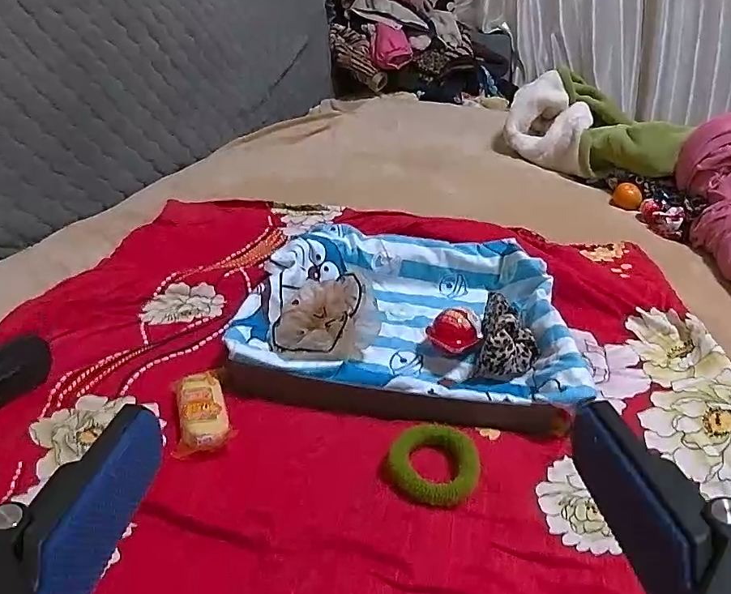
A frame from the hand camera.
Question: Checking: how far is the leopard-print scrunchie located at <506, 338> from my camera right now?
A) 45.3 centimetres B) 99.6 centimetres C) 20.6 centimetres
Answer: A)

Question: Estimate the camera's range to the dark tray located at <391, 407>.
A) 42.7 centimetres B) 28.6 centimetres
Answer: A)

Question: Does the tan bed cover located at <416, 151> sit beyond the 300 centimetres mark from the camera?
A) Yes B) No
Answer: B)

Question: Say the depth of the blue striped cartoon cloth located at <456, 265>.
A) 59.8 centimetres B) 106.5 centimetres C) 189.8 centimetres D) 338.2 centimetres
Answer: A)

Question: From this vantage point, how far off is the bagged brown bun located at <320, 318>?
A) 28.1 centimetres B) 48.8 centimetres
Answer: B)

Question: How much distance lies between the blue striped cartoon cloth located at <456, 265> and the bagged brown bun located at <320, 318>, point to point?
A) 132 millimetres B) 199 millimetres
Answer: B)

